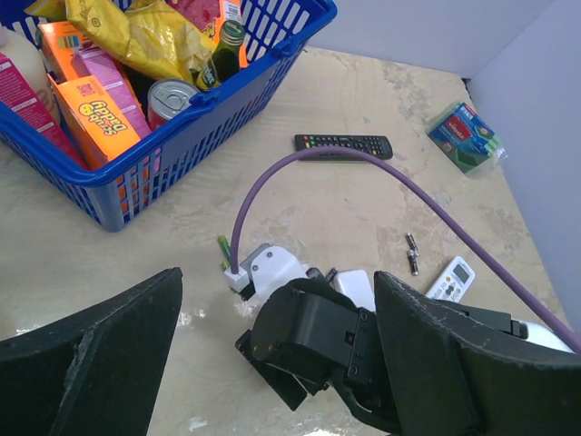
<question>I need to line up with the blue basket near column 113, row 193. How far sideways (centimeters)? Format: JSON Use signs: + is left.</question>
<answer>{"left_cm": 16.0}</answer>
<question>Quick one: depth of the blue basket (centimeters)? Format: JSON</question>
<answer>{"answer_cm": 32.7}</answer>
